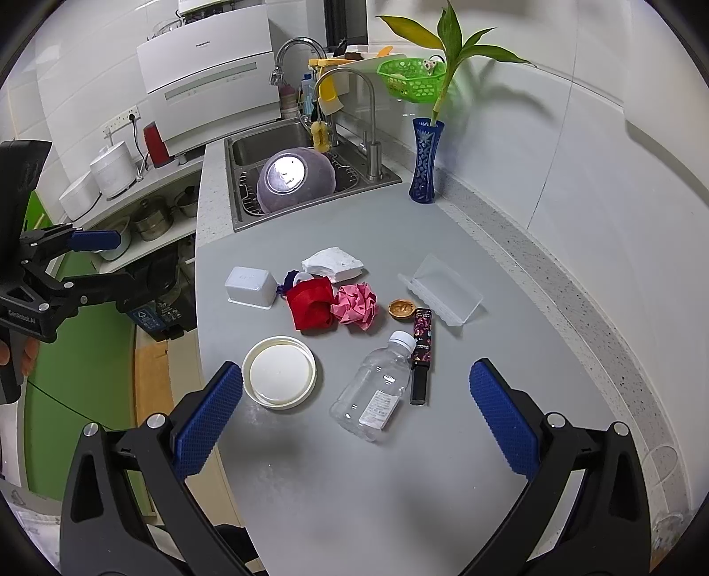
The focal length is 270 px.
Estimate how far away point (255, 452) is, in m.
0.261
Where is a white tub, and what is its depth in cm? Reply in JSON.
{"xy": [248, 287], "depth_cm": 37.4}
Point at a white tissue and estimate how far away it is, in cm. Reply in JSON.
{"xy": [333, 265], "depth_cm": 39.6}
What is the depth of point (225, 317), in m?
0.385
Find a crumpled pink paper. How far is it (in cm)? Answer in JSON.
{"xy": [356, 306], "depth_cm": 35.3}
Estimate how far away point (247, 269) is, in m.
0.396
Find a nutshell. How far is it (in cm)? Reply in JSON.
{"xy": [401, 308], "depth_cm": 37.4}
